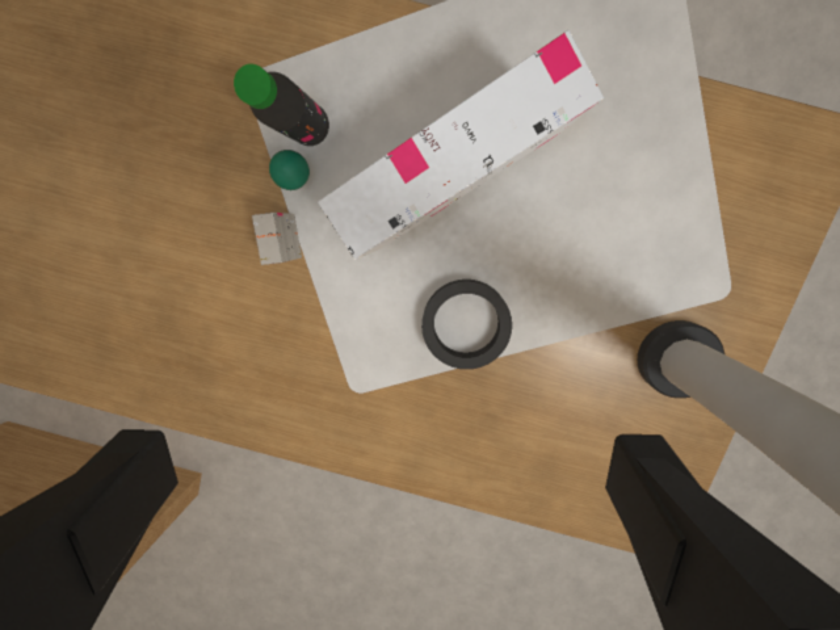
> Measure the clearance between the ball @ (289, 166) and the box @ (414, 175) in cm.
5.6cm
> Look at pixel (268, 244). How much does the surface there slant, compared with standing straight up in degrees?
90 deg
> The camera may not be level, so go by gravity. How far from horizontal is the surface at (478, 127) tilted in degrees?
0 deg
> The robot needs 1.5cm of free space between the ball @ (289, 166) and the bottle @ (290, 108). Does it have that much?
nope
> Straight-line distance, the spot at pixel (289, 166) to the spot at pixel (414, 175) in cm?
17.9cm
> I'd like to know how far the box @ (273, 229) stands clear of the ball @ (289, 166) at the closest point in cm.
2.5cm
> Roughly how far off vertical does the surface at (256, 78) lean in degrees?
90 deg
